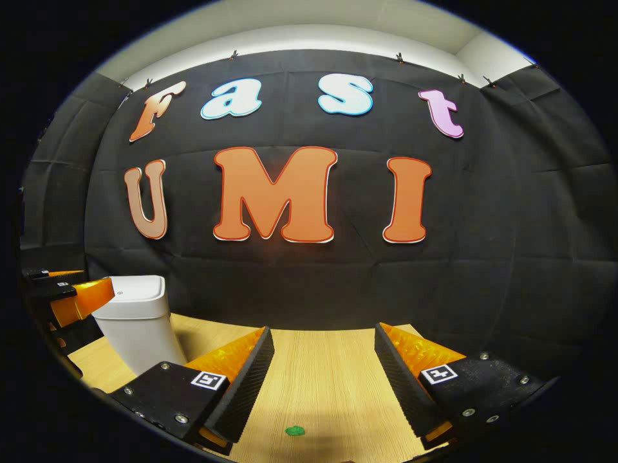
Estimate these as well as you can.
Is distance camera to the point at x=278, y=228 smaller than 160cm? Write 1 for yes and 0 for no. 1
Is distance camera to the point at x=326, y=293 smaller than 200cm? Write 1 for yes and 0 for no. 1
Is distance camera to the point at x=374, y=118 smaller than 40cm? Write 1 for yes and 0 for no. 0
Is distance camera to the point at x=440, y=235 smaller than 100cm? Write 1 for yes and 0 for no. 1
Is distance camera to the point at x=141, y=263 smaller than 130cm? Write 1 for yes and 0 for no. 1
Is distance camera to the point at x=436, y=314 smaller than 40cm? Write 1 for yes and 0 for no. 0
